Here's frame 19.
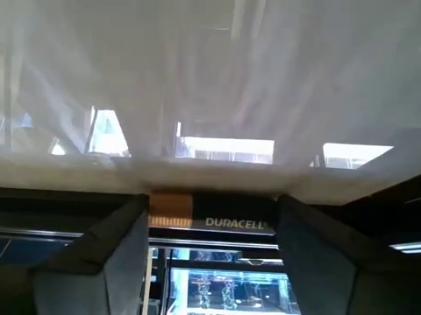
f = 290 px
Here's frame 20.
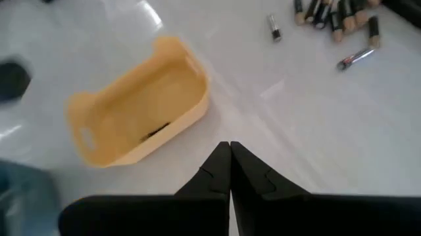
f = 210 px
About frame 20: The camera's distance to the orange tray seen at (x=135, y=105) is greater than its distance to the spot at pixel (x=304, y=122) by 42 millimetres.
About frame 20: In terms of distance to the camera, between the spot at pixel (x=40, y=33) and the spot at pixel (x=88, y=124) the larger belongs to the spot at pixel (x=40, y=33).
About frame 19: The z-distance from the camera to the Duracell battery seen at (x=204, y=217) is 104 millimetres.
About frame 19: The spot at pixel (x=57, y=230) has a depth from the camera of 116 millimetres.
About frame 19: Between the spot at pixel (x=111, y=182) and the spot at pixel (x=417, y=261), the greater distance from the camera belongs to the spot at pixel (x=111, y=182).
